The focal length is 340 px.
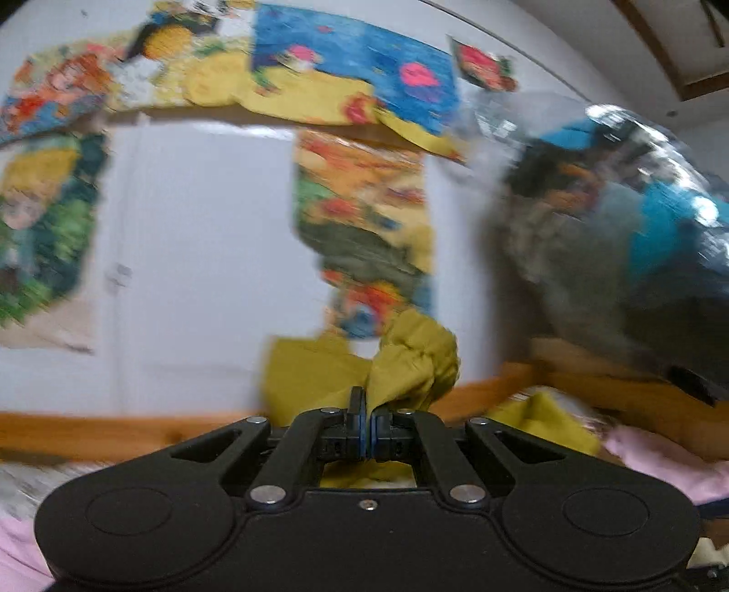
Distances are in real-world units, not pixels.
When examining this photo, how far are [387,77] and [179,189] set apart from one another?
1.595ft

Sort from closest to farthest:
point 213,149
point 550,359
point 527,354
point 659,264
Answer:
point 659,264, point 213,149, point 550,359, point 527,354

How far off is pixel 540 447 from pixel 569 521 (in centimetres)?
3.2

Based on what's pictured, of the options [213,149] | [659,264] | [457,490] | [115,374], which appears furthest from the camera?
[213,149]

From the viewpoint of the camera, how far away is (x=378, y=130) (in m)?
0.59

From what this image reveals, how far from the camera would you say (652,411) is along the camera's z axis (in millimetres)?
389

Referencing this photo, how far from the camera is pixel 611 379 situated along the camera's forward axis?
475mm

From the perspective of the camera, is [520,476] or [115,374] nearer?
[520,476]

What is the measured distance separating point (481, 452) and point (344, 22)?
86.5 cm

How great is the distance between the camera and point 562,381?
57.4 centimetres

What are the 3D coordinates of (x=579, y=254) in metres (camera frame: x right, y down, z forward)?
(0.312, -0.092, 0.434)

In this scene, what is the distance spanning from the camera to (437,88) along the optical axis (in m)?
0.66

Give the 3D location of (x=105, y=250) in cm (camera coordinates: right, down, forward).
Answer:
(-39.3, -9.9, 39.3)

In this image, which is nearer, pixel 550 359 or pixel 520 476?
pixel 520 476

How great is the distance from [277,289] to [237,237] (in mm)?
103

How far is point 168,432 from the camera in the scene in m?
0.36

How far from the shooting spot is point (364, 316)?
22.14 inches

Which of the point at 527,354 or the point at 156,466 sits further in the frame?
the point at 527,354

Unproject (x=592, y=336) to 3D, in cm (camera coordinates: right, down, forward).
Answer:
(35.2, 3.2, 45.6)

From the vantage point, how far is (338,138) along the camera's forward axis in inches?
21.86

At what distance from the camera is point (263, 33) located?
0.49 meters

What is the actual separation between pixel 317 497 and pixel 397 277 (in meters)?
0.54

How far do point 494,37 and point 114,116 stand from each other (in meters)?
1.10
